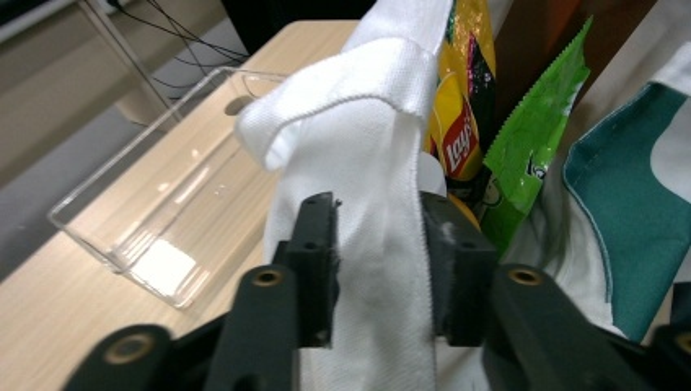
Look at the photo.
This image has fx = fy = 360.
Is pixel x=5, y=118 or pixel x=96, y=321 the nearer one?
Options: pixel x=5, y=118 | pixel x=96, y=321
pixel x=96, y=321
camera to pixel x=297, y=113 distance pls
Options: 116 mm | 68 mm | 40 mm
116 mm
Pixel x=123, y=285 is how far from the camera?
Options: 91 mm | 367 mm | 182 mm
367 mm
